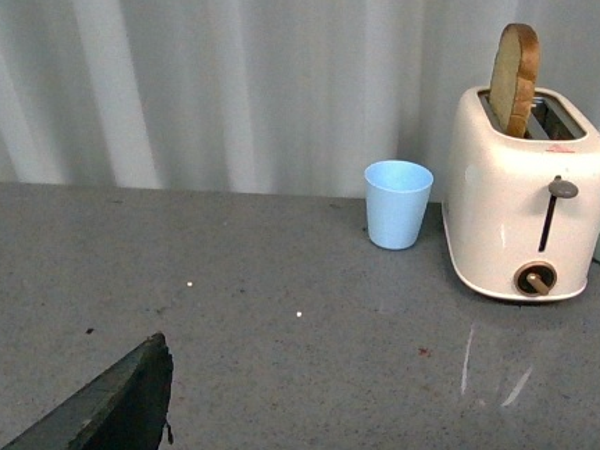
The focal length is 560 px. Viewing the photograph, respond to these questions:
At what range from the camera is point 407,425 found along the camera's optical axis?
42.2 centimetres

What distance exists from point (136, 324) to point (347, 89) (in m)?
0.360

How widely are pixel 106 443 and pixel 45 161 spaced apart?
0.762m

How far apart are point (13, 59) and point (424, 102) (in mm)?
499

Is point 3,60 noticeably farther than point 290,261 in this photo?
Yes

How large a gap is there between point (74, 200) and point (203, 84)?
23.9 centimetres

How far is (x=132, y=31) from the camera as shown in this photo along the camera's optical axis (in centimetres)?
66.5

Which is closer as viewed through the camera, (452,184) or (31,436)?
(31,436)

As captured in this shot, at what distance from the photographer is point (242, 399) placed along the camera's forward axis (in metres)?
0.451

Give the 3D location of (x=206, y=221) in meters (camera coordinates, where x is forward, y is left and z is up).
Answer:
(0.712, 0.117, 0.004)

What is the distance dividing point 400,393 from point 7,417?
30.9 cm

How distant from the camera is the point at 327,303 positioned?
0.557 m

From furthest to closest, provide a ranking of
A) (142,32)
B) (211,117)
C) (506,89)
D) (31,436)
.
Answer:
(211,117) → (142,32) → (506,89) → (31,436)

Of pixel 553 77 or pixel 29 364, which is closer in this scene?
pixel 29 364

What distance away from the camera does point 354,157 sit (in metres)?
0.713

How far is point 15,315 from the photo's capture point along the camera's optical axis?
0.554 meters

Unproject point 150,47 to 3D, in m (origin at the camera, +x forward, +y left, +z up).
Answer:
(0.682, 0.177, 0.211)

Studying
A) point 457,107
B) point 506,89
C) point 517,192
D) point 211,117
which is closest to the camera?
point 517,192

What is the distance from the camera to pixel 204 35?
0.668 metres

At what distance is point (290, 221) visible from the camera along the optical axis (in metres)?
0.708

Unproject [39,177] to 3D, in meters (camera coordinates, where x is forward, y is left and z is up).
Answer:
(0.783, 0.352, 0.065)

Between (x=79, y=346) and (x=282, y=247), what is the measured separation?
0.791 ft

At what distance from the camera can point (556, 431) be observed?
410 mm
